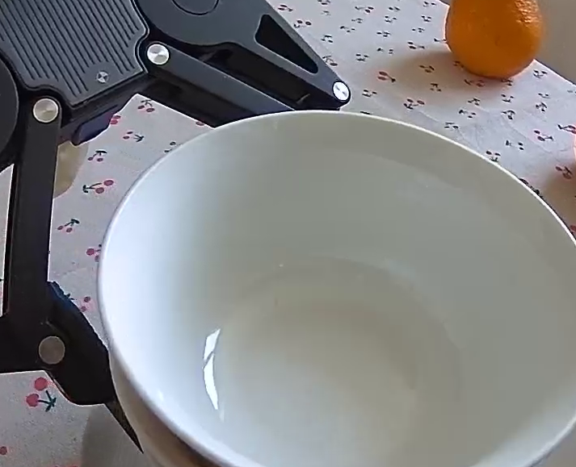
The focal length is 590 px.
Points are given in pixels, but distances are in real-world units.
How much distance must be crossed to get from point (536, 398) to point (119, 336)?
0.080 m

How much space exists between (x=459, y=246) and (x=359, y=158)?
33mm

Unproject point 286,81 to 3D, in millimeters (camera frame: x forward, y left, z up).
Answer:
(200, 1, 52)

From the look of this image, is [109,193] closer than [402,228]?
No

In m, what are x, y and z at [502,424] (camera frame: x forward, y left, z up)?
(0.113, -0.044, -0.038)

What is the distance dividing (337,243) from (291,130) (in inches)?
1.23

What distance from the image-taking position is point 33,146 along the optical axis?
148mm

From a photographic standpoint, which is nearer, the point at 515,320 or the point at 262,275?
the point at 515,320

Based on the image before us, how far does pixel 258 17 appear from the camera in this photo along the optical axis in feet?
0.638

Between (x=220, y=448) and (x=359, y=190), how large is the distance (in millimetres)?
84

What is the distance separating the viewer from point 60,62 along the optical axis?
0.514 ft

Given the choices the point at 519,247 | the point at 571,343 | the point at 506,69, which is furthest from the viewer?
the point at 506,69

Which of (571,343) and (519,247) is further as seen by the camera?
(519,247)

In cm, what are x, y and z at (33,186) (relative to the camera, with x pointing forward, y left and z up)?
(14.6, 6.5, 1.4)

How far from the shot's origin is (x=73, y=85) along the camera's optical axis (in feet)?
0.514

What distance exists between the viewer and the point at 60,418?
8.94 inches

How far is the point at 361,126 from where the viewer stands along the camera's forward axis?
14.8 cm

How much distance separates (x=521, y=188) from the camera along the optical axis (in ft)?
0.443

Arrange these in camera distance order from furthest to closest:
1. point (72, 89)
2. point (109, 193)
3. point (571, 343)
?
point (109, 193), point (72, 89), point (571, 343)

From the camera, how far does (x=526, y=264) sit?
0.131 m

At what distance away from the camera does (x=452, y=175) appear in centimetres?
14.5

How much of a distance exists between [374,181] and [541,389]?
0.067 meters

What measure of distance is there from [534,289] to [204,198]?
78 mm
